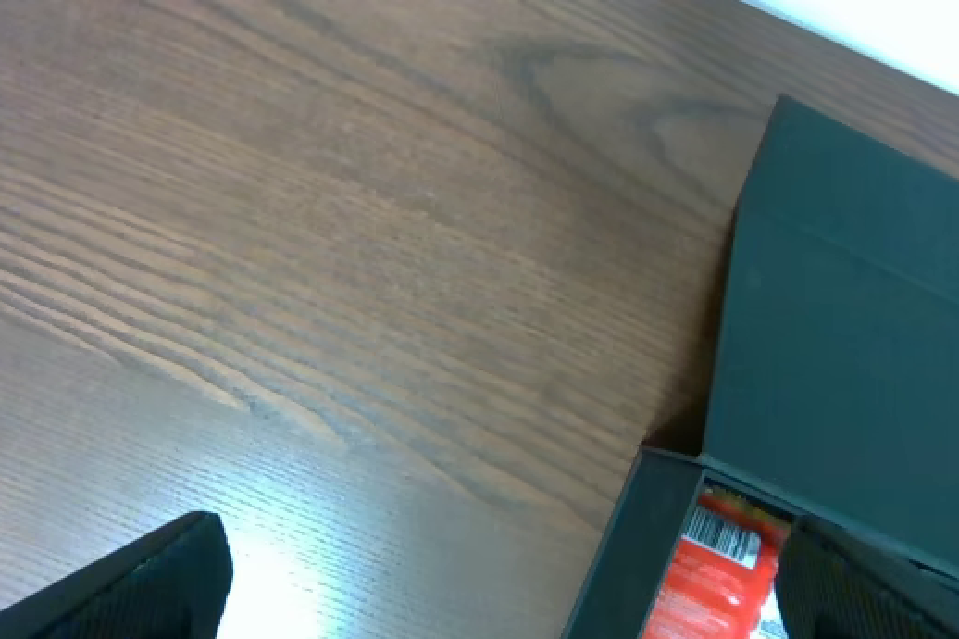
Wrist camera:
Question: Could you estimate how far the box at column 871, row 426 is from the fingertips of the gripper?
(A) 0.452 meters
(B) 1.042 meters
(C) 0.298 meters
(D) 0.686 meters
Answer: C

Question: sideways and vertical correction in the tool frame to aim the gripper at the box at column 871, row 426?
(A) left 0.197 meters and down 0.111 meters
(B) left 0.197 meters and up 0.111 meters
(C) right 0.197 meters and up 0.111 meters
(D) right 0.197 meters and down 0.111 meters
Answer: D

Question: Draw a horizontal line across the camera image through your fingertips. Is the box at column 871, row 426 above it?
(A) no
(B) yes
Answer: B

